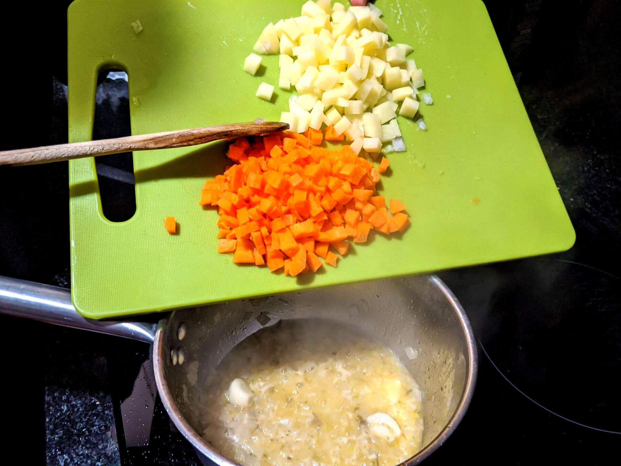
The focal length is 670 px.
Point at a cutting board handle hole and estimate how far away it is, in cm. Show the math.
Position in the image: (115, 163)
Edge pixels: (110, 70), (118, 221)
Apparent size = sqrt((118 - 110)^2 + (221 - 70)^2) = 151 px
True size: about 9.0 cm
Distance from the camera = focal length * true size / apparent size = 670 * 9.0 / 151 = 39.9 cm
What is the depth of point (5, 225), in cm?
33.7
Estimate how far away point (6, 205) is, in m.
0.34
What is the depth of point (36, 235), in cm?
35.7
